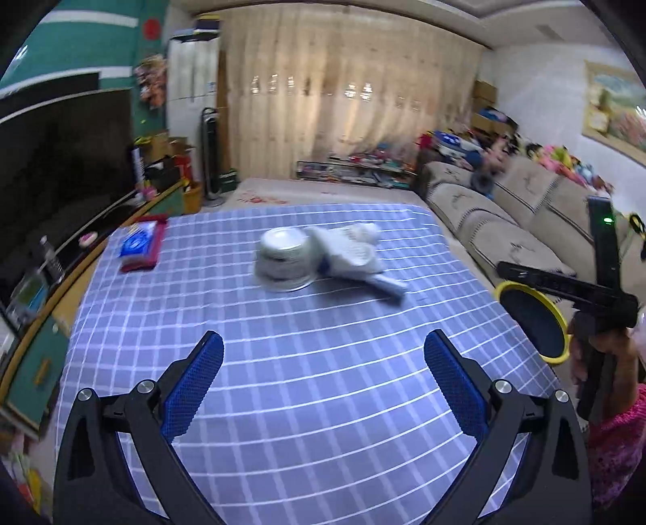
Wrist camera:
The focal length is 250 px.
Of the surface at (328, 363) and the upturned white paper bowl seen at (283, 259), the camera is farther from the upturned white paper bowl seen at (283, 259).
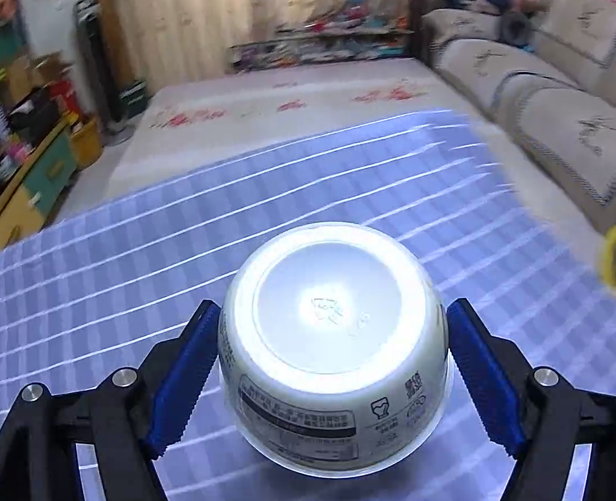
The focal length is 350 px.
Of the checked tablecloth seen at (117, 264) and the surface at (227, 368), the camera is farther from the checked tablecloth seen at (117, 264).
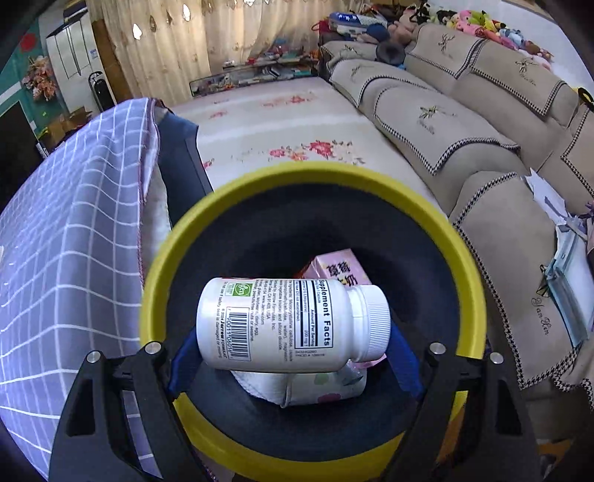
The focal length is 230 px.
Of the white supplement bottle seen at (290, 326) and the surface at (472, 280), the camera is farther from the surface at (472, 280).
